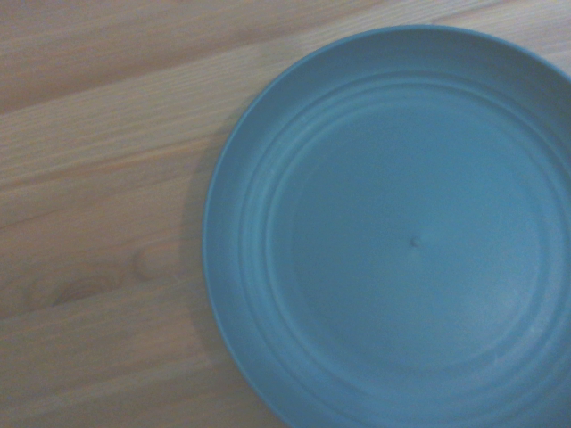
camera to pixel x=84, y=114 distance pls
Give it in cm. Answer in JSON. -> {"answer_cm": 29.0}
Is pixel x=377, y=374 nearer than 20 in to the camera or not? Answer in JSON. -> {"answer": true}
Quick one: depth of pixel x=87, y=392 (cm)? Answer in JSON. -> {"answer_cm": 25.7}
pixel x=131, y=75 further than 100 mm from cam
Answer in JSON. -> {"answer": true}
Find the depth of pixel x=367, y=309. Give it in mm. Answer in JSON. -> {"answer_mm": 259}
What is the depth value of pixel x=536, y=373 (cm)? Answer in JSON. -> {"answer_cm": 25.1}
